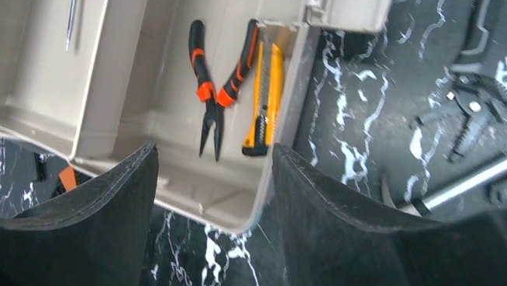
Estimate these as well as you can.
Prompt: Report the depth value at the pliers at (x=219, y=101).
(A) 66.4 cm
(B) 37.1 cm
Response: B

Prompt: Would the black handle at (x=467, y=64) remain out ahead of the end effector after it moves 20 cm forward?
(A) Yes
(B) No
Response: B

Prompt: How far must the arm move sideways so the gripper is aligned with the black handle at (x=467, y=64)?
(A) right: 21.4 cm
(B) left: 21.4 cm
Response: A

